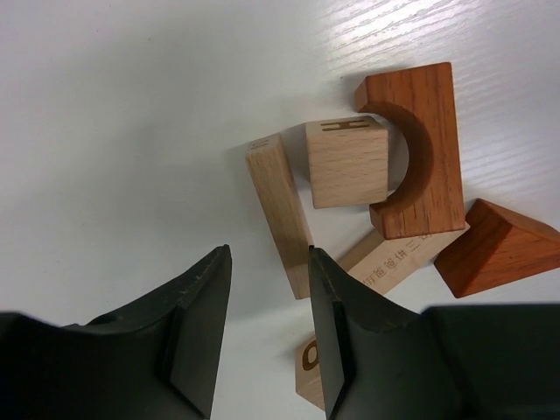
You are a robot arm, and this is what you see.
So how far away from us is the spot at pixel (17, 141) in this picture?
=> 15.9 cm.
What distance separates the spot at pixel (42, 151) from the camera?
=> 16.1 cm.
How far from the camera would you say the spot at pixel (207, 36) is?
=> 13.8 cm.
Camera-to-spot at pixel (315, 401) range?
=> 19.0 cm.
